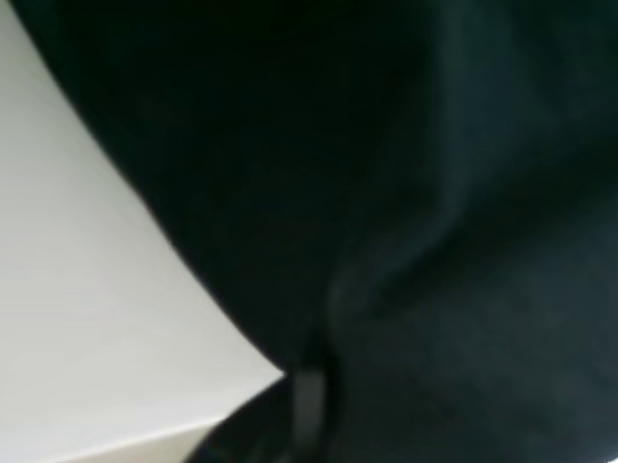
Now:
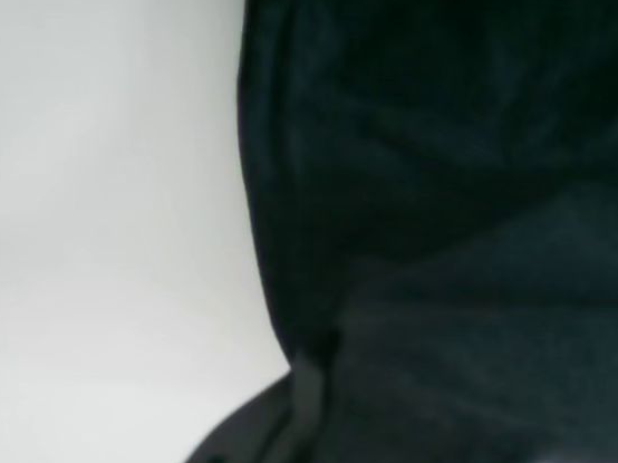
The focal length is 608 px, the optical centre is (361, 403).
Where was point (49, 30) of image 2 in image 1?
out of view
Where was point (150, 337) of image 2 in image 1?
out of view
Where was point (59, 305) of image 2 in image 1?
out of view
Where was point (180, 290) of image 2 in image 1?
out of view
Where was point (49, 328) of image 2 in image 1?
out of view
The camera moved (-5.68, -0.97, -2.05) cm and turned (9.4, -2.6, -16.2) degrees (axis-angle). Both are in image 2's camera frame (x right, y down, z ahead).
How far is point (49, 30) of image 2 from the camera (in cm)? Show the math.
Match in image 1: out of view, so can't triangulate
Depth ≈ 15.0 cm
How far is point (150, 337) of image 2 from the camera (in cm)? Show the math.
Match in image 1: out of view, so can't triangulate
Depth ≈ 17.7 cm
